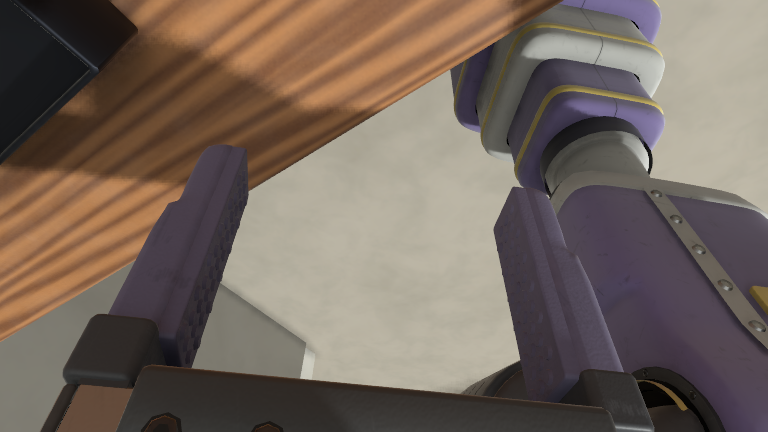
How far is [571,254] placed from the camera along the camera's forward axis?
0.112 metres

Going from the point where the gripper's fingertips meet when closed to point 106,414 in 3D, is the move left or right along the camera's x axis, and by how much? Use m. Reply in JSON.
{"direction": "left", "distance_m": 0.038}

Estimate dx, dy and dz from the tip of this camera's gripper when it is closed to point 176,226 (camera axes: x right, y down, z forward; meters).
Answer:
(-0.040, 0.009, -0.033)

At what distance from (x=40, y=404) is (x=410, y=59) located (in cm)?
143.9

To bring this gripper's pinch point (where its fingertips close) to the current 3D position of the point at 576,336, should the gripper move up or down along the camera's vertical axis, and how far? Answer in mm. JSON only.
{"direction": "down", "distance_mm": 30}

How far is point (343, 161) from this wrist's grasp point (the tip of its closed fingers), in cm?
140.6

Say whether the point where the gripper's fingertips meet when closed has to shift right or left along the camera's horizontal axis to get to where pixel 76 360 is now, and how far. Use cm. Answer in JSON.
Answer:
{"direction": "left", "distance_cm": 4.5}

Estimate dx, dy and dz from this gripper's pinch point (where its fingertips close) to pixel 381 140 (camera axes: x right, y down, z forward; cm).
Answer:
(-0.6, -22.2, 133.0)

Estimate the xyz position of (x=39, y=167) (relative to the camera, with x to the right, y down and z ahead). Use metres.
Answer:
(-0.342, -0.048, 0.479)

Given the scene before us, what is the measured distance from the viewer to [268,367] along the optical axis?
78.77 inches

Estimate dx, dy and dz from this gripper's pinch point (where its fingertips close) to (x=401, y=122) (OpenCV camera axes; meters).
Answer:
(0.053, -0.268, 1.284)

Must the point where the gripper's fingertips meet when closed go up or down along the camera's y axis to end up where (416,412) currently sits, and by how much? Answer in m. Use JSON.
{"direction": "down", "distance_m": 0.034}

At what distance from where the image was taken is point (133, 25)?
0.372 m

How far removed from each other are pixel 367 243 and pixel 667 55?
1.085 m

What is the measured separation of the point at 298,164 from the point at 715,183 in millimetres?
1323

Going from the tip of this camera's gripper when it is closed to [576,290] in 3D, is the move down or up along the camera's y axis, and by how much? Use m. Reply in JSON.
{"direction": "down", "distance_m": 0.023}

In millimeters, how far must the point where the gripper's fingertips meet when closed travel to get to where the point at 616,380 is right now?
71

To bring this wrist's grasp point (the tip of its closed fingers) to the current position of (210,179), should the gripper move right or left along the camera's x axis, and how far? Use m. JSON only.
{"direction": "left", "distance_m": 0.038}

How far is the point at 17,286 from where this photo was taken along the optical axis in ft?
2.021

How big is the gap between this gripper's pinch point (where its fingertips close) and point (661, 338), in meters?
0.247
